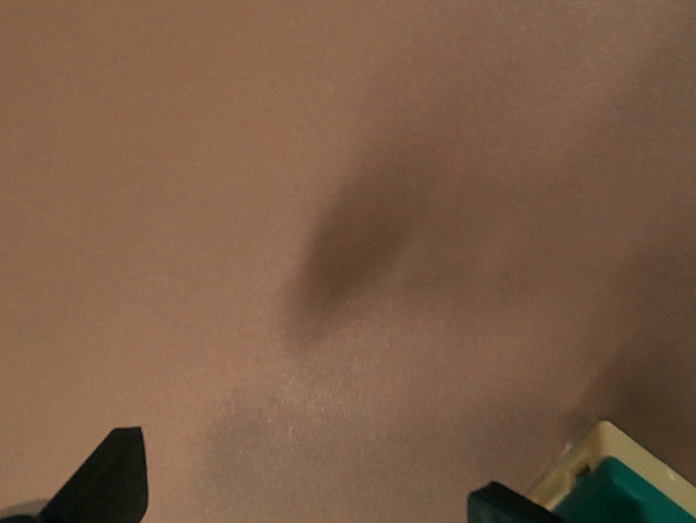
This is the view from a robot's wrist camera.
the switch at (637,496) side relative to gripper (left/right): right
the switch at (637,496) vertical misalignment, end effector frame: 0.1 centimeters down
